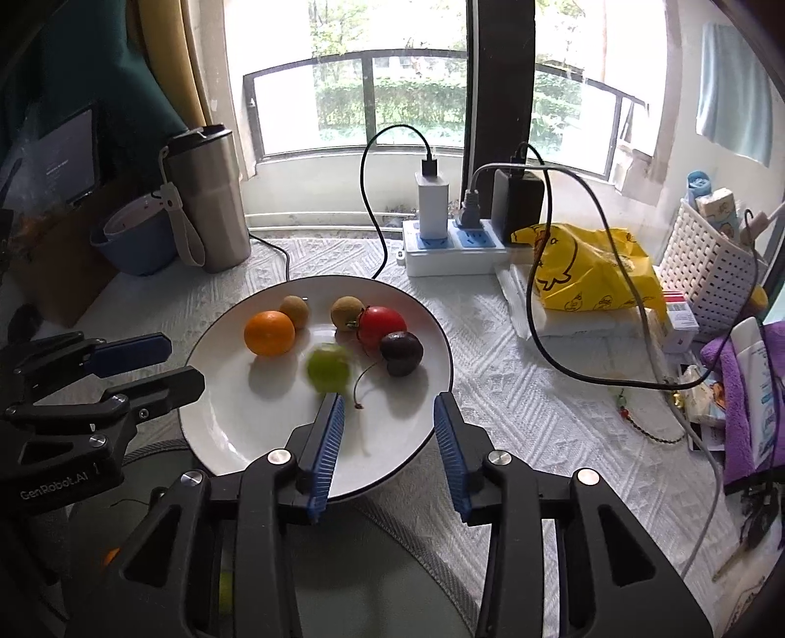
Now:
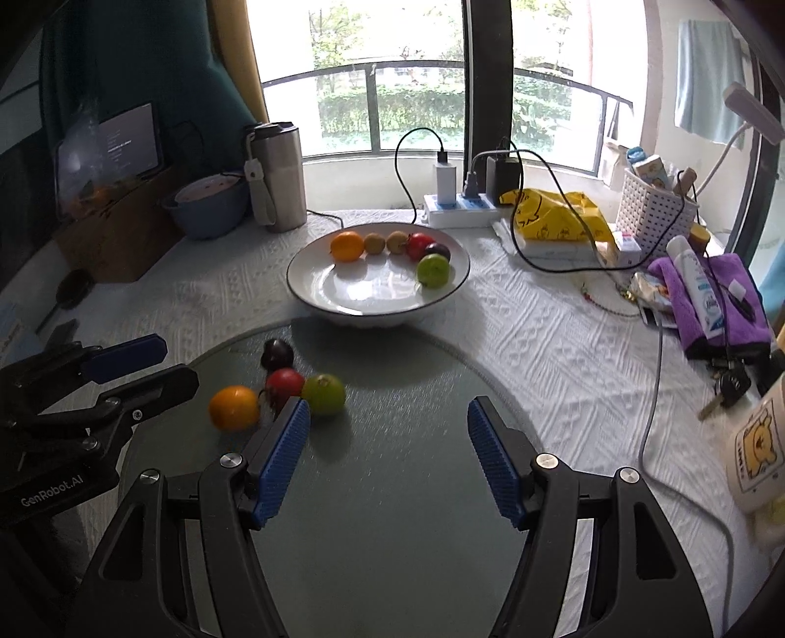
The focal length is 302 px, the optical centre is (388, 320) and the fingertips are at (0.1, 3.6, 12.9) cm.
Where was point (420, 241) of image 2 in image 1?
[378, 323]
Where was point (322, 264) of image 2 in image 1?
[235, 355]
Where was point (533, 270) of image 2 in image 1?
[552, 368]
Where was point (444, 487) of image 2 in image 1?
out of view
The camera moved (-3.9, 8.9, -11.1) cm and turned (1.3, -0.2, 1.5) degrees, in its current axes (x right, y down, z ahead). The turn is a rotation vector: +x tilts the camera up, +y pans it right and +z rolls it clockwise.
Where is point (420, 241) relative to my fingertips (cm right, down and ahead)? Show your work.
Same point in image 1: (378, 323)
Lens distortion: small
With the camera's turn undone = (378, 323) rotated by (-1.3, 0.2, -1.5) degrees = (379, 330)
Parallax in y = 330 − 241 = 89 px
Pixels from centre = 330 − 320 = 10 px
Depth = (focal length × move down − pixels from centre × move ahead) / parallax = (302 × 8.9 − 10 × (-11.1)) / 89 = (2687.8 − (-111)) / 89 = 2798.8 / 89 = 31.4 cm
Right of the camera ≈ 3.4 cm
Down from the camera ≈ -8.4 cm
From the fingertips = (right, down, depth) − fingertips = (3.4, -8.4, 31.4) − (0.1, 3.6, 12.9) = (3.3, -12.0, 18.5) cm
Between the fingers? no
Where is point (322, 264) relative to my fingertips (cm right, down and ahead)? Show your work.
Same point in image 1: (235, 355)
Lens distortion: large, but it has little effect on this depth
With the camera's turn undone = (235, 355) rotated by (-1.3, 0.2, -1.5) degrees = (237, 366)
Parallax in y = 366 − 264 = 102 px
Pixels from centre = 366 − 320 = 46 px
Depth = (focal length × move down − pixels from centre × move ahead) / parallax = (302 × 8.9 − 46 × (-11.1)) / 102 = (2687.8 − (-510.6)) / 102 = 3198.4 / 102 = 31.4 cm
Right of the camera ≈ -7.1 cm
Down from the camera ≈ -6.0 cm
From the fingertips = (right, down, depth) − fingertips = (-7.1, -6.0, 31.4) − (0.1, 3.6, 12.9) = (-7.2, -9.6, 18.5) cm
Between the fingers? no
